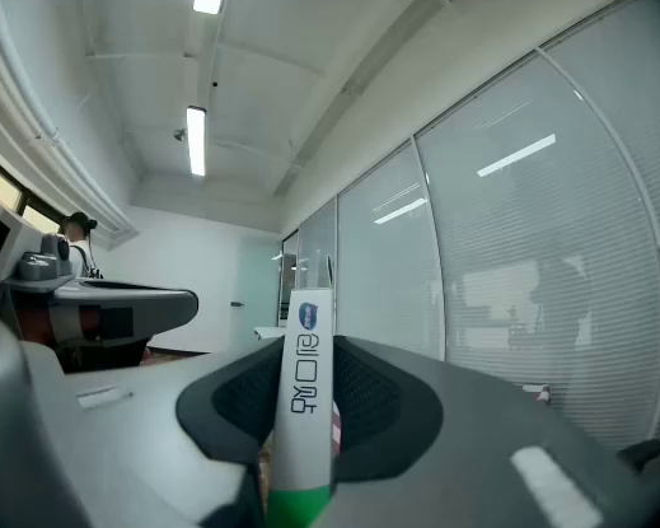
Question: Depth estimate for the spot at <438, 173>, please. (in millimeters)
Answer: I'd estimate 1019 millimeters.

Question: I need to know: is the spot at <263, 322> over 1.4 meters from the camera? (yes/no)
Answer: yes

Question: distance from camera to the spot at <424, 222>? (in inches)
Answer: 44 inches, roughly.

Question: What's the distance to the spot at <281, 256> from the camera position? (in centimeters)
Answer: Somewhere near 349 centimeters.

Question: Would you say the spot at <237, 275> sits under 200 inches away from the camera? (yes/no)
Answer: yes

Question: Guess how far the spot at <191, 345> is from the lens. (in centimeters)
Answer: About 254 centimeters.

